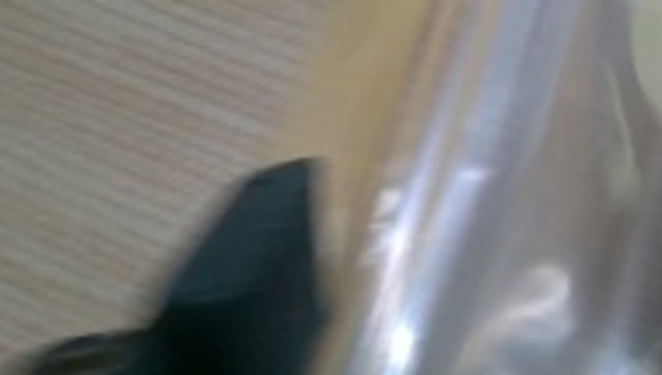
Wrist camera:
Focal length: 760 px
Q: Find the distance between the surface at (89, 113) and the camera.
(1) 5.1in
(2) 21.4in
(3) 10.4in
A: (1)
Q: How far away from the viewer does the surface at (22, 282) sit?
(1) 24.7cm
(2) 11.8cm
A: (2)
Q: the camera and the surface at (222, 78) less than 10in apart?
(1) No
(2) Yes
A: (2)
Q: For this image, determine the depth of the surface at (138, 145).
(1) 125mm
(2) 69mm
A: (1)
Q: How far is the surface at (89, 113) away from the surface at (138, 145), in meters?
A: 0.011m
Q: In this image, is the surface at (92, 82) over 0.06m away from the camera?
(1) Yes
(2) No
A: (1)
